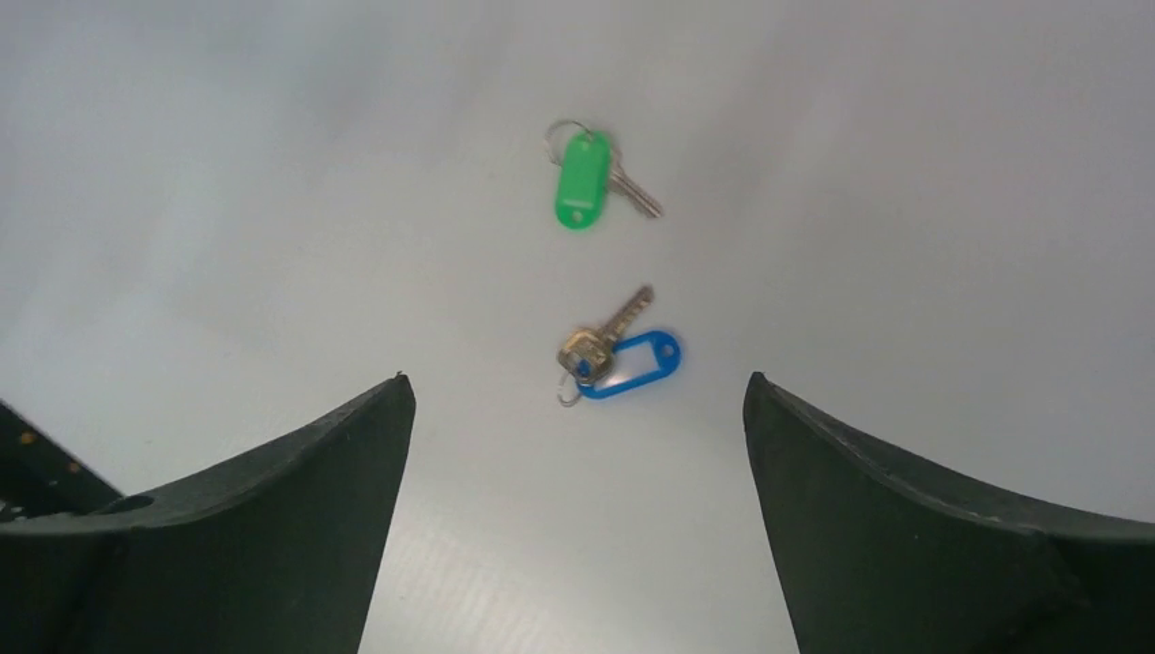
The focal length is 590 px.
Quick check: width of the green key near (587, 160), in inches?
About 0.9 inches
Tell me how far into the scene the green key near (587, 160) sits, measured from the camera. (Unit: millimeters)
About 276 millimeters
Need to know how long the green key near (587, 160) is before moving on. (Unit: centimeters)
About 4.7 centimeters
